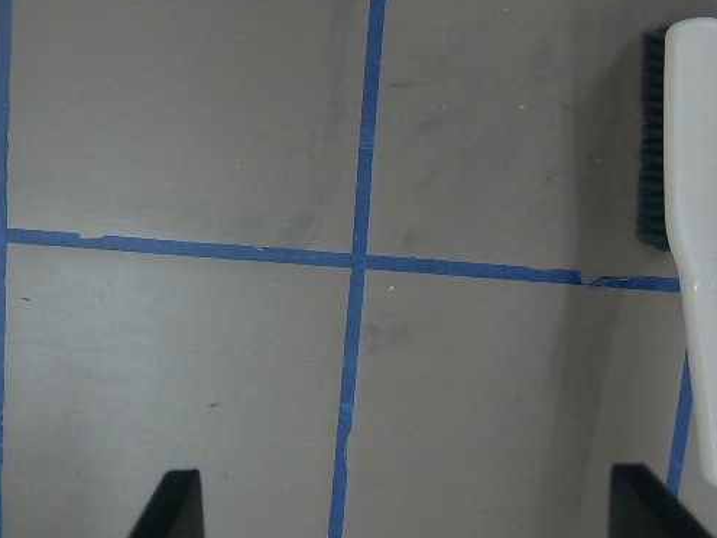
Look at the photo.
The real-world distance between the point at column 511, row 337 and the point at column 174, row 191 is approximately 252 millimeters.
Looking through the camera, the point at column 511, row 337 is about 467 millimeters away.
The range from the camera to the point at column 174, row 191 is 448 millimeters.
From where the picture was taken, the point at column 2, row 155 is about 443 millimeters away.
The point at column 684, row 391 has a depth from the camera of 475 millimeters.
